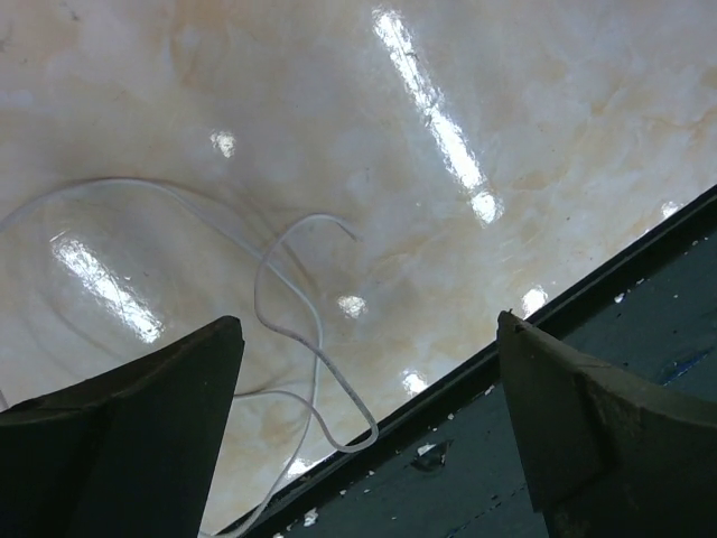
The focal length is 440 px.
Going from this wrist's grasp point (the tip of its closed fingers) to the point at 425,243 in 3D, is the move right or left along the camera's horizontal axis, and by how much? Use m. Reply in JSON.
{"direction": "right", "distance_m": 0.024}

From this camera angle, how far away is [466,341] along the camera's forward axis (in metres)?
0.20

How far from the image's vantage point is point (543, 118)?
17.6 cm

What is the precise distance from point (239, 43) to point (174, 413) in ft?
0.39

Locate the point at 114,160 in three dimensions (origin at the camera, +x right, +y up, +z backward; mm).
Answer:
(-85, 37, -147)

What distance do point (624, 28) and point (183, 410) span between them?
0.21 meters

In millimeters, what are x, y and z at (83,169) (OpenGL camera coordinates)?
(-95, 34, -146)

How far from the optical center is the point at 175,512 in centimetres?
9.9

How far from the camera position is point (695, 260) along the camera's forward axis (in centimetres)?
21.3

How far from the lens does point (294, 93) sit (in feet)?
0.50

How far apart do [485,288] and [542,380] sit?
0.294 ft

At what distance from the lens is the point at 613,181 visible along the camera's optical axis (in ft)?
0.63

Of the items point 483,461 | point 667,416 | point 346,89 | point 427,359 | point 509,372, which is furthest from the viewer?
point 483,461

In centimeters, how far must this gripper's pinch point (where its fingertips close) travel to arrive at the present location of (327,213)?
4.8

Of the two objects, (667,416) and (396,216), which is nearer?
(667,416)

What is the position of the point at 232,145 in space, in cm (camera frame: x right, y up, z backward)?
(-4.6, 4.4, -15.4)

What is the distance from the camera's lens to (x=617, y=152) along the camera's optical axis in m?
0.19

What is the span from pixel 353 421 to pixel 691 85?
209 millimetres

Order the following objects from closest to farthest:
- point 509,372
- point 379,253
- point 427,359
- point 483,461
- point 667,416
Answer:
point 667,416 → point 509,372 → point 379,253 → point 427,359 → point 483,461

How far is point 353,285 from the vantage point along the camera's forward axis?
18.0cm

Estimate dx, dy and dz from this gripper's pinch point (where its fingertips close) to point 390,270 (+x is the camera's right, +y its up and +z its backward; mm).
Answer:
(10, 19, -33)

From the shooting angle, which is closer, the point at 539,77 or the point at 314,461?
the point at 539,77

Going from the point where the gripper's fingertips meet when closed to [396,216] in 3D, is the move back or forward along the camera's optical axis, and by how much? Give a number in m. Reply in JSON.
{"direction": "forward", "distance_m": 0.026}

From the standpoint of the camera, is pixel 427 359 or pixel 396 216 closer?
pixel 396 216

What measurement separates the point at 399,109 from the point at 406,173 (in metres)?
0.02

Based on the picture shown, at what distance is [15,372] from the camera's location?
6.37 inches

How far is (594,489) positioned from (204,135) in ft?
0.49
